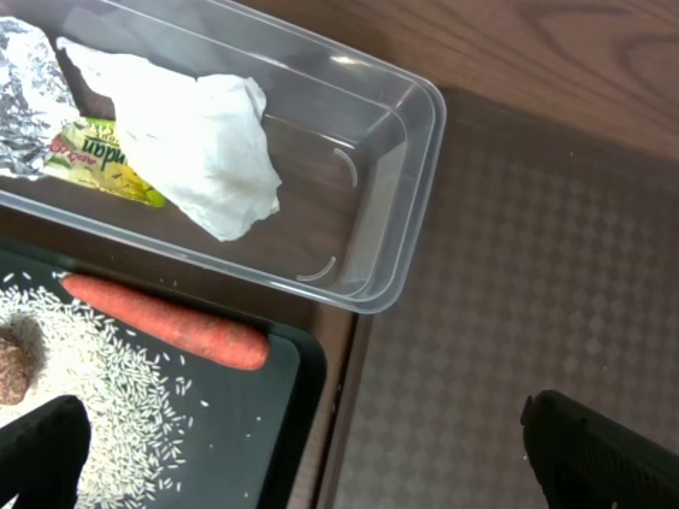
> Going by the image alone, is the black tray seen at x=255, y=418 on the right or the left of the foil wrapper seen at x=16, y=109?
Right
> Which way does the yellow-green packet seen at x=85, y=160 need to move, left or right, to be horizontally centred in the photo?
Right
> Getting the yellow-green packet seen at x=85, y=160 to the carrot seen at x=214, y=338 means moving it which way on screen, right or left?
Right
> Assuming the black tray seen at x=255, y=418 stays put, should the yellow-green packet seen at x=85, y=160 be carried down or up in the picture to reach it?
Down
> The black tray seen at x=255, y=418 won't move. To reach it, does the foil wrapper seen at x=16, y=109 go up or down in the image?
Down
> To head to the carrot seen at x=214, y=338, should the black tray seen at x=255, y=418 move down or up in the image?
Up
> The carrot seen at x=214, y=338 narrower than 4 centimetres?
Yes
